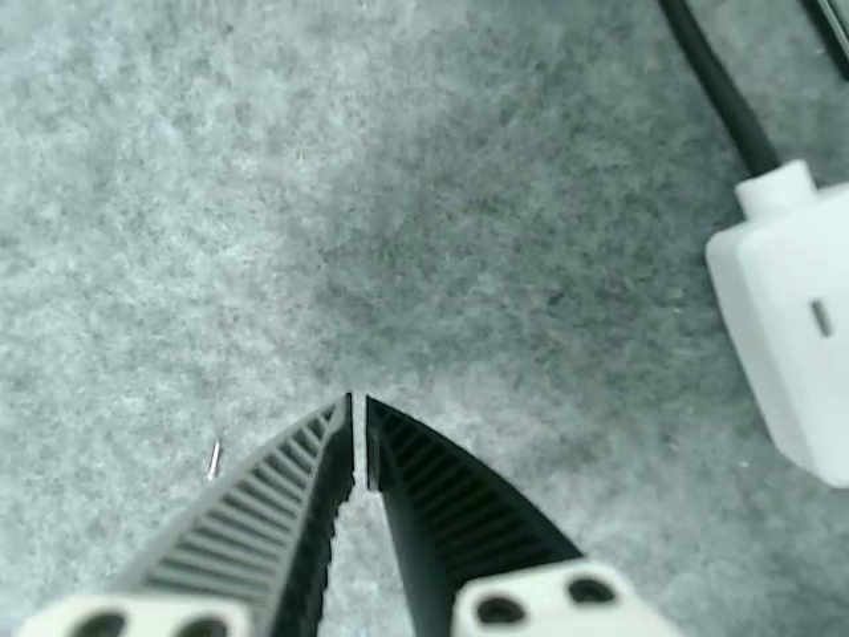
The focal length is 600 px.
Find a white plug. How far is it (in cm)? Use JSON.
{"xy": [779, 266], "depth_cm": 9.8}
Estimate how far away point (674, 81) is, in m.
0.108
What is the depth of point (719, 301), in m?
0.113
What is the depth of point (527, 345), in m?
0.120
